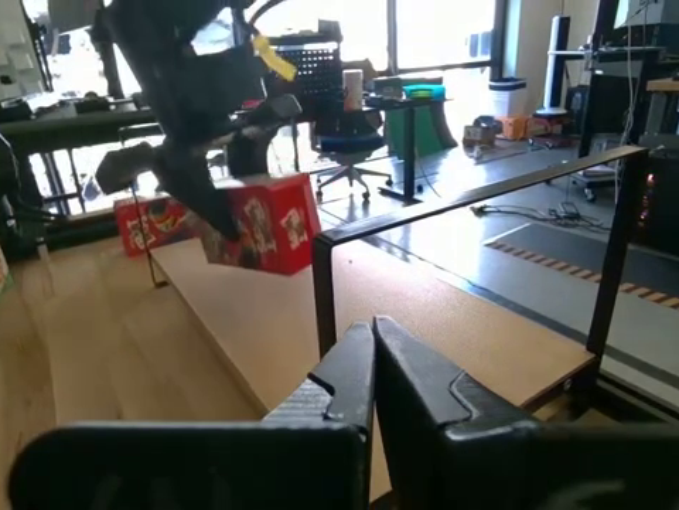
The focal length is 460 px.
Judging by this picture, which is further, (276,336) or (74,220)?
(74,220)

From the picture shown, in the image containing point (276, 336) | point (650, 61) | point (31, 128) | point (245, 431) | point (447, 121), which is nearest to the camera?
point (245, 431)

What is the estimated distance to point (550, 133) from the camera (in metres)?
5.139

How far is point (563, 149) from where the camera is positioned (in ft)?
15.558

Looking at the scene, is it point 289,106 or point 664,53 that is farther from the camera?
point 664,53

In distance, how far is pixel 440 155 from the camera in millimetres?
4817

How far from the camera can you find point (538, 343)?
31.7cm

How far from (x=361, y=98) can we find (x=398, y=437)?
2876 mm

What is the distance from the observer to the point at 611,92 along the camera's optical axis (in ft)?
11.894

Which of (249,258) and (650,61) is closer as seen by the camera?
(249,258)

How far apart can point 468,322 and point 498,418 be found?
298mm

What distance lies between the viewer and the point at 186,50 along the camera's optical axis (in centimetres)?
34.2

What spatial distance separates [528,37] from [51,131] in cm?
536.7

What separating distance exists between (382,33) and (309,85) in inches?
94.21

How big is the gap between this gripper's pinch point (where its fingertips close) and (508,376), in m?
0.211

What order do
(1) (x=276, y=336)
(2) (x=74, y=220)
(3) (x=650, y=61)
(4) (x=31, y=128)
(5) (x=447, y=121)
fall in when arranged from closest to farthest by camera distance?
(1) (x=276, y=336)
(2) (x=74, y=220)
(4) (x=31, y=128)
(3) (x=650, y=61)
(5) (x=447, y=121)

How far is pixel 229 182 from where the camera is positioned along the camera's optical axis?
37.5 cm

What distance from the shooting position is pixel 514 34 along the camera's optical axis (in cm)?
503.1

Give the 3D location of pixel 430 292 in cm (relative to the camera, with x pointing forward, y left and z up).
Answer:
(39.3, -7.8, -3.2)

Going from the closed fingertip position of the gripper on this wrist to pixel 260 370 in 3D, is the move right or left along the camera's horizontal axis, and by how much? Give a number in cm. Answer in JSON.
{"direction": "left", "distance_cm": 6.2}

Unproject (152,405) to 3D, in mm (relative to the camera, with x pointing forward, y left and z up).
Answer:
(344, 143, -115)

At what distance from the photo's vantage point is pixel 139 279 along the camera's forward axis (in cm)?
55.2

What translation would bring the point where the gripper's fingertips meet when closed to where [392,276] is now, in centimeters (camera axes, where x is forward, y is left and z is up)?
(31.4, -4.0, -0.1)

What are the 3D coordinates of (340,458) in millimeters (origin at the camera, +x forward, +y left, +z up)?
(35, 0, -15)

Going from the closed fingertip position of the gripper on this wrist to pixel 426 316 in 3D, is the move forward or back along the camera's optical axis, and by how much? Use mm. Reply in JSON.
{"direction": "forward", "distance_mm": 249}

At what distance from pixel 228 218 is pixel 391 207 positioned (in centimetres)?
326.7

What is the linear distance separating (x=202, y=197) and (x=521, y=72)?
5678 millimetres
